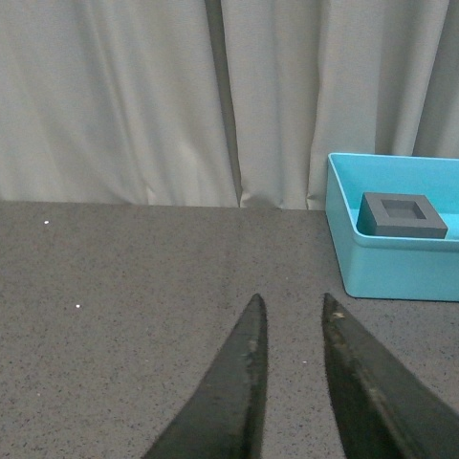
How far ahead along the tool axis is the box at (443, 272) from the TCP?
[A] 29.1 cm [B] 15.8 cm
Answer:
[A]
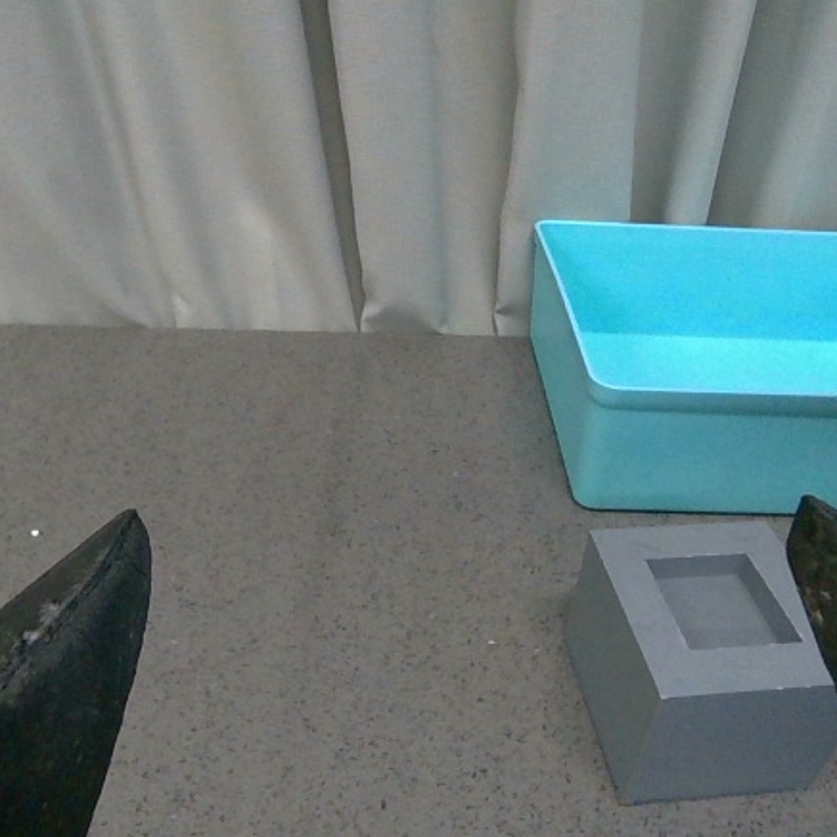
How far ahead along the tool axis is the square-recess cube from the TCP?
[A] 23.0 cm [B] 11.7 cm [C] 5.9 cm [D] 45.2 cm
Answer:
[B]
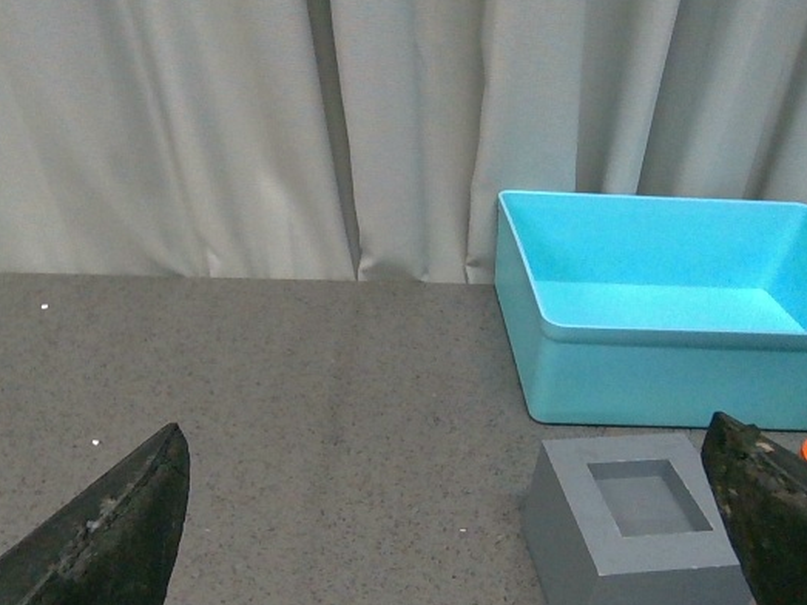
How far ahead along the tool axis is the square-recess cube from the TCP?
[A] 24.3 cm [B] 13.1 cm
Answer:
[B]
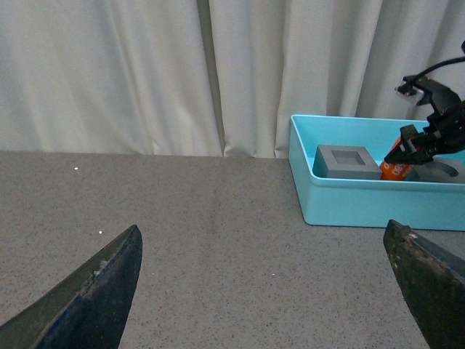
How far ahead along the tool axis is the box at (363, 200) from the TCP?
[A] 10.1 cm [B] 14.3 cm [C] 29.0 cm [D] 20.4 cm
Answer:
[C]
